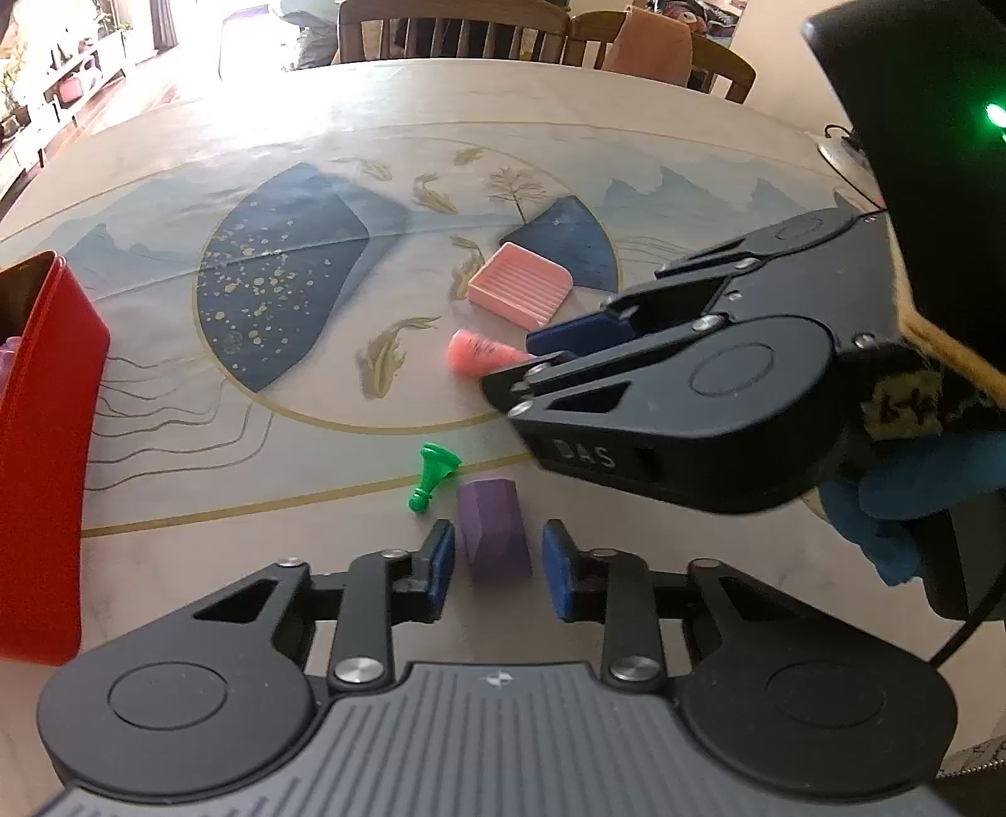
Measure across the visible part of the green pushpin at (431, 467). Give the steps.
Physical size ≈ 2.3 cm
Endpoints: (410, 496), (446, 448)
Apparent size = √((446 - 410)² + (496 - 448)²) = 60 px
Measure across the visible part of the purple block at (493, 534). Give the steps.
Physical size ≈ 3.7 cm
Endpoints: (482, 479), (503, 581)
Apparent size = √((503 - 482)² + (581 - 479)²) = 104 px
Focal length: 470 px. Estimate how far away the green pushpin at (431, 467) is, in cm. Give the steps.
Distance = focal length · physical size / apparent size = 470 · 2.3 / 60 = 18.0 cm
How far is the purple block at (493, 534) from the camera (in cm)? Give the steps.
Distance = focal length · physical size / apparent size = 470 · 3.7 / 104 = 16.7 cm
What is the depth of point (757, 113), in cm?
50.9
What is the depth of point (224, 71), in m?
2.025
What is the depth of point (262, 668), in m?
0.056
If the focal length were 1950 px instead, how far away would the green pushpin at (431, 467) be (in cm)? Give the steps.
Distance = focal length · physical size / apparent size = 1950 · 2.3 / 60 = 74.8 cm
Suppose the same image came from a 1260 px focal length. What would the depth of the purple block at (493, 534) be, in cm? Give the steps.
Distance = focal length · physical size / apparent size = 1260 · 3.7 / 104 = 44.8 cm
